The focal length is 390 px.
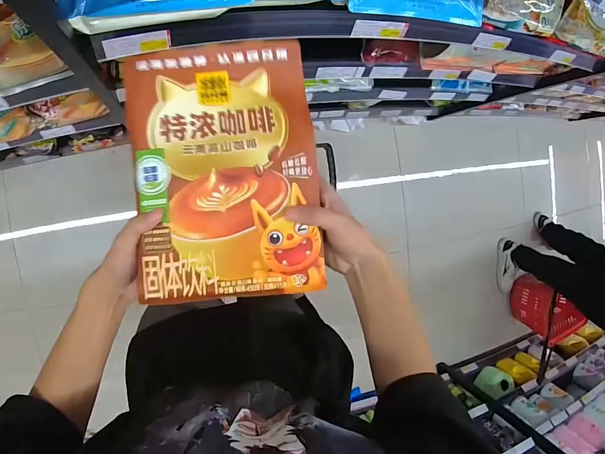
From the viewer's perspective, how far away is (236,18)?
0.482m

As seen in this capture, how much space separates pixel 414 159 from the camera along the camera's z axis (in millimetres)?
1607

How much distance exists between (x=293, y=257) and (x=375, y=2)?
14.61 inches

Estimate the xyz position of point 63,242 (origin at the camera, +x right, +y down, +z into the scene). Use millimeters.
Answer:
(-817, 51, 1168)

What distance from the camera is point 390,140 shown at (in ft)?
5.020

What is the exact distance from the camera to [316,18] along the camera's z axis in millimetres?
513

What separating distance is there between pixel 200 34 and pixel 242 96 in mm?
169

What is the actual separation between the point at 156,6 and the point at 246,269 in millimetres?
332

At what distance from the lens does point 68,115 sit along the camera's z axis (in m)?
0.759

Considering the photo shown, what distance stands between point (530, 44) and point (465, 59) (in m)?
0.181

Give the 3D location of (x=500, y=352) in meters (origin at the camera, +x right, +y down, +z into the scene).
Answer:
(1.033, 0.591, 1.710)

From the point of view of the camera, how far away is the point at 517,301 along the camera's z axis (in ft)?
5.592

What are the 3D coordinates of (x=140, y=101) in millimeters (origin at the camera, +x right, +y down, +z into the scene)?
(-166, -136, 373)

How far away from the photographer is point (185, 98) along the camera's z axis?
38.9cm

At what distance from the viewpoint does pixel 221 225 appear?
15.26 inches

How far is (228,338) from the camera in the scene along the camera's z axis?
1.755 feet

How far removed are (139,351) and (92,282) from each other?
23.1cm

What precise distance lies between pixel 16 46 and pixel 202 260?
0.452 meters
